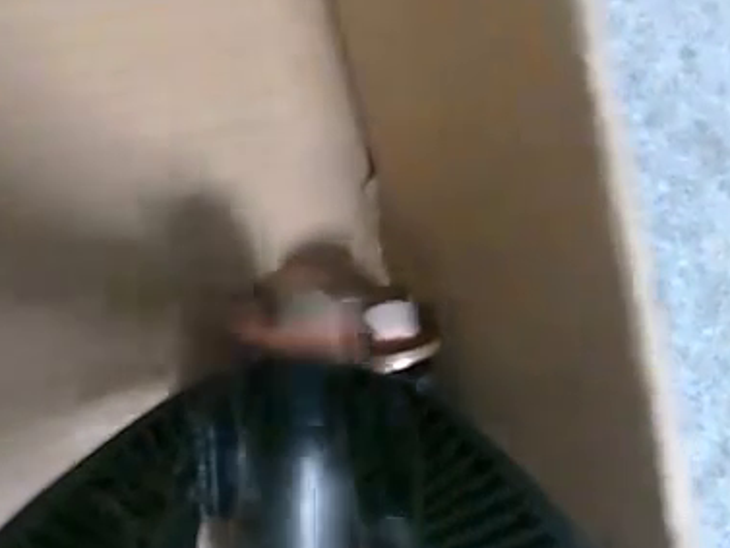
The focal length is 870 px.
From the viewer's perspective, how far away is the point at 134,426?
0.107 meters

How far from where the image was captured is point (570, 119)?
0.125 m

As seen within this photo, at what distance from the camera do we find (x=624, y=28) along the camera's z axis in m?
0.208

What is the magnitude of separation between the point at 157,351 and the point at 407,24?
0.224 feet

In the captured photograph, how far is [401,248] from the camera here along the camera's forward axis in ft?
0.527

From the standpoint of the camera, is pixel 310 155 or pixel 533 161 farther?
pixel 310 155

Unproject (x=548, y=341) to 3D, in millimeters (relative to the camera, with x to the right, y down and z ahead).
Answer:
(28, 10, 137)

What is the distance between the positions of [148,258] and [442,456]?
61 mm

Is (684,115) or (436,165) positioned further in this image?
(684,115)

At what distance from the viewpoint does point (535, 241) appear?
5.31 inches

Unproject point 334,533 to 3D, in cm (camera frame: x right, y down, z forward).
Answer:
(-0.4, 3.5, 12.0)

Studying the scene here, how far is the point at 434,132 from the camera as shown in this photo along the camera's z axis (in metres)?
0.147

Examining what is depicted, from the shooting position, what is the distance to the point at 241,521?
4.70 inches

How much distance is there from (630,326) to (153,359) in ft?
0.241

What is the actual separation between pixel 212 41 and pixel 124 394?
2.44 inches

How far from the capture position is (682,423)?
21.2 centimetres

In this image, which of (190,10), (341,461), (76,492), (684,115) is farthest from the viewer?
(684,115)
